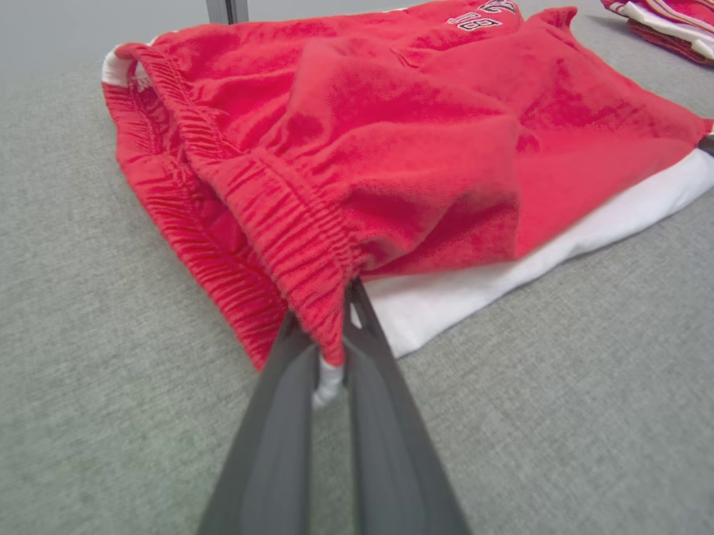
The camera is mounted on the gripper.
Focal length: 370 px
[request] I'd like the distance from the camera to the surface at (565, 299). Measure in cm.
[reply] 14.1
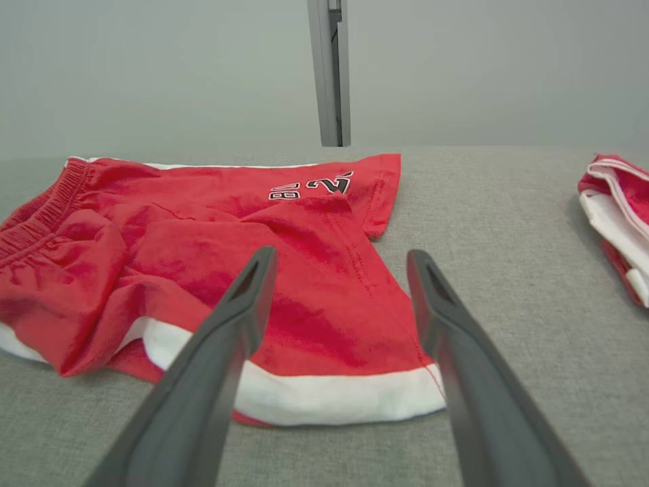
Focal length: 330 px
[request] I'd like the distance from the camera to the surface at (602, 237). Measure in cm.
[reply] 22.3
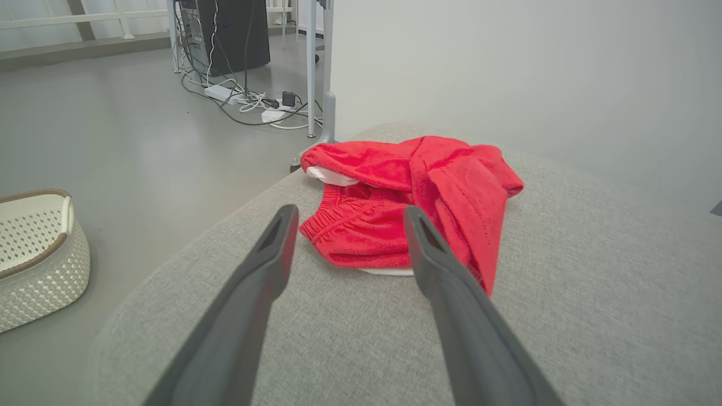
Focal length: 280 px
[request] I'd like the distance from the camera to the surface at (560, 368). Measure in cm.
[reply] 15.8
